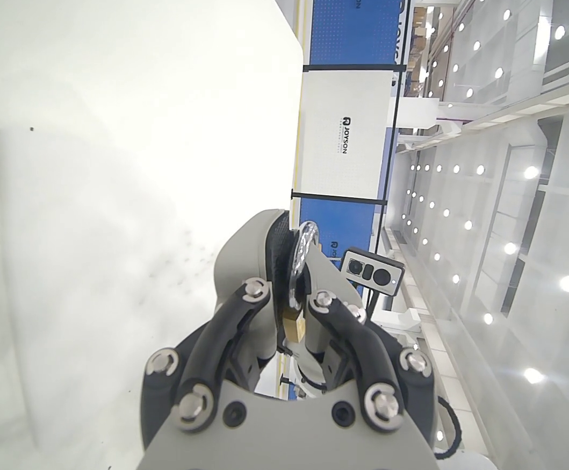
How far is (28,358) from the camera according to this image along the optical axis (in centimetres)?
14.6

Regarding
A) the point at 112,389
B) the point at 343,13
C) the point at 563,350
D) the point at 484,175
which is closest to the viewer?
the point at 112,389

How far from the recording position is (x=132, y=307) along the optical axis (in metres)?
0.220

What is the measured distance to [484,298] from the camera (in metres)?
8.135

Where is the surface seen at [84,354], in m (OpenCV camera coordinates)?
(-0.144, 0.086, 0.182)

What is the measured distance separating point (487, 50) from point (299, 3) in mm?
9817

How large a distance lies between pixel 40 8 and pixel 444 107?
1173.2 centimetres

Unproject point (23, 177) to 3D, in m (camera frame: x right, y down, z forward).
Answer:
(-0.137, -0.030, 0.131)

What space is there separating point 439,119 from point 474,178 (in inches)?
104.02

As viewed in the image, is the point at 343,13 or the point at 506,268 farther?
the point at 506,268

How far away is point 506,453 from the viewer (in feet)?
20.390

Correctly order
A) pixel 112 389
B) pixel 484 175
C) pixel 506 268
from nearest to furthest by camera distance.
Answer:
pixel 112 389 < pixel 506 268 < pixel 484 175

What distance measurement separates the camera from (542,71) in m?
6.419

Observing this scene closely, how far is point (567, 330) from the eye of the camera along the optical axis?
5.465 metres

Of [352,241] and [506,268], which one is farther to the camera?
[506,268]

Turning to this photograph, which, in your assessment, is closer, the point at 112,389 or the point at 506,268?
the point at 112,389

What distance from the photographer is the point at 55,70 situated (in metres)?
0.135

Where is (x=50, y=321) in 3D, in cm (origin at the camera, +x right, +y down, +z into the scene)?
(-14.6, 5.4, 15.7)

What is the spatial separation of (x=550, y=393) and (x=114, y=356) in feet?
30.689

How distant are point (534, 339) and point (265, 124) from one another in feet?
30.855

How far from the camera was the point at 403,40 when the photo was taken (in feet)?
7.823

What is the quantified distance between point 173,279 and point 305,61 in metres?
3.127

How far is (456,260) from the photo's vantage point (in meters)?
9.479
